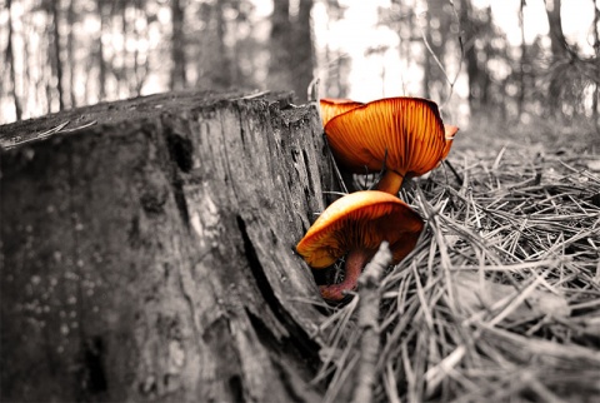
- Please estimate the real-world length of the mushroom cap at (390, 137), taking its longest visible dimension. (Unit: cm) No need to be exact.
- It comes to about 6 cm.
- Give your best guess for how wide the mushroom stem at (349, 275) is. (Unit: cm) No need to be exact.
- Somewhere near 1 cm.
